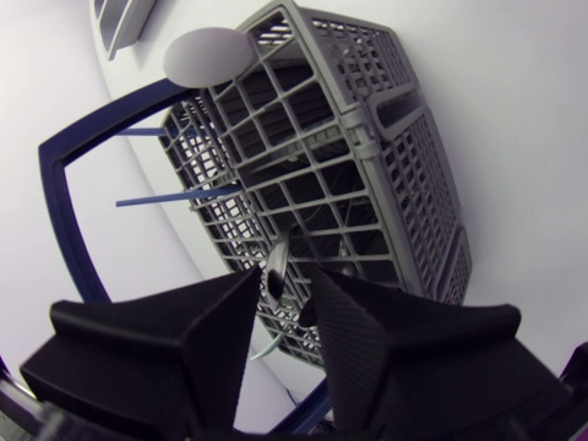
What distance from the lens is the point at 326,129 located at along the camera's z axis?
0.319 feet

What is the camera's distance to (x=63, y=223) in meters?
0.08

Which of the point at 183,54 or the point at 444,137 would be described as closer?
the point at 183,54

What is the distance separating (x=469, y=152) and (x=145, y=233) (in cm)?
64.0

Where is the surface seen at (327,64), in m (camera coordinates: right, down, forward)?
(0.012, -0.053, 0.083)

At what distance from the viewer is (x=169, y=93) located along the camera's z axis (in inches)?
4.37

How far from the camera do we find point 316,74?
0.282 feet

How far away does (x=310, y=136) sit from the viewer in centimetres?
10.4

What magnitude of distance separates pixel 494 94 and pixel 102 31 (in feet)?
1.81

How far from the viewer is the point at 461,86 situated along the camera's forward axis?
5.74 inches

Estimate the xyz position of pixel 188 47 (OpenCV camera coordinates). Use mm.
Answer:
(-39, -63, 82)

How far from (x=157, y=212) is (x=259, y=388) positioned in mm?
571

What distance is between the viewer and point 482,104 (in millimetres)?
143

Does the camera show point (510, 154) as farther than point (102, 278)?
No

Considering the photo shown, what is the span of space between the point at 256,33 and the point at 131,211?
1.979 feet

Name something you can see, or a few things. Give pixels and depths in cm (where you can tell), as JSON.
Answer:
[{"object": "silver utensil handle", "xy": [276, 260]}, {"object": "basket", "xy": [370, 135], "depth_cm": 8.9}, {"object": "white spoon", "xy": [205, 55], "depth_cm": 8.7}]

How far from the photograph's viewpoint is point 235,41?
0.09 metres

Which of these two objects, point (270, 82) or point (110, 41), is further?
point (110, 41)
